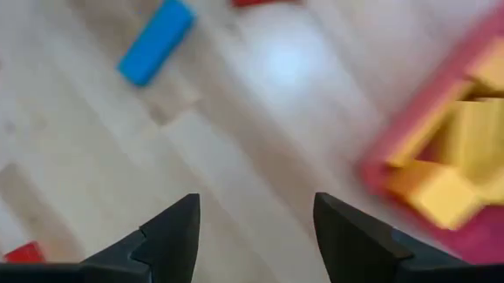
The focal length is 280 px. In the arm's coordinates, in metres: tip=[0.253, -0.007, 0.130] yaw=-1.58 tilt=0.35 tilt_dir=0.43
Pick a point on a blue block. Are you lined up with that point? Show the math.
Blue block: pixel (171, 22)
Spot straight below the gripper: (265, 172)
Error right in the picture: about -0.077 m
Error up in the picture: about 0.123 m
Picture right, in the arm's axes = (cos(yaw), sin(yaw)) = (cos(-1.58), sin(-1.58)) = (-0.009, -1.000)
Picture up, in the arm's axes = (-sin(yaw), cos(yaw)) = (1.000, -0.009)
Move = error right * picture right + error up * picture up = -0.077 * (-0.009, -1.000) + 0.123 * (1.000, -0.009) = (0.124, 0.076) m
Goal = tip + move = (0.253, -0.007) + (0.124, 0.076) = (0.377, 0.069) m
Length of the move = sqrt(0.124^2 + 0.076^2) = 0.145 m
Lined up (within 0.02 m)? 0.145 >= 0.02, so no
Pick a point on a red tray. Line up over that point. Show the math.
Red tray: pixel (475, 242)
Spot straight below the gripper: (265, 172)
Error right in the picture: about 0.169 m
Error up in the picture: about -0.054 m
Picture right, in the arm's axes = (cos(yaw), sin(yaw)) = (cos(-1.58), sin(-1.58)) = (-0.009, -1.000)
Picture up, in the arm's axes = (-sin(yaw), cos(yaw)) = (1.000, -0.009)
Move = error right * picture right + error up * picture up = 0.169 * (-0.009, -1.000) + (-0.054) * (1.000, -0.009) = (-0.056, -0.169) m
Goal = tip + move = (0.253, -0.007) + (-0.056, -0.169) = (0.197, -0.176) m
Length of the move = sqrt((-0.056)^2 + (-0.169)^2) = 0.178 m
Lined up already (within 0.02 m)? 0.178 >= 0.02, so no
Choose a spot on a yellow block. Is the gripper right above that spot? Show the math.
Yellow block: pixel (427, 183)
Spot straight below the gripper: (265, 172)
Error right in the picture: about 0.099 m
Error up in the picture: about 0.001 m
Picture right, in the arm's axes = (cos(yaw), sin(yaw)) = (cos(-1.58), sin(-1.58)) = (-0.009, -1.000)
Picture up, in the arm's axes = (-sin(yaw), cos(yaw)) = (1.000, -0.009)
Move = error right * picture right + error up * picture up = 0.099 * (-0.009, -1.000) + 0.001 * (1.000, -0.009) = (0.000, -0.099) m
Goal = tip + move = (0.253, -0.007) + (0.000, -0.099) = (0.253, -0.106) m
Length of the move = sqrt(0.000^2 + (-0.099)^2) = 0.099 m
Lined up (within 0.02 m)? 0.099 >= 0.02, so no
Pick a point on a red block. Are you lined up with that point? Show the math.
Red block: pixel (26, 255)
Spot straight below the gripper: (265, 172)
Error right in the picture: about -0.226 m
Error up in the picture: about -0.083 m
Picture right, in the arm's axes = (cos(yaw), sin(yaw)) = (cos(-1.58), sin(-1.58)) = (-0.009, -1.000)
Picture up, in the arm's axes = (-sin(yaw), cos(yaw)) = (1.000, -0.009)
Move = error right * picture right + error up * picture up = -0.226 * (-0.009, -1.000) + (-0.083) * (1.000, -0.009) = (-0.081, 0.227) m
Goal = tip + move = (0.253, -0.007) + (-0.081, 0.227) = (0.172, 0.220) m
Length of the move = sqrt((-0.081)^2 + 0.227^2) = 0.241 m
Lined up (within 0.02 m)? 0.241 >= 0.02, so no
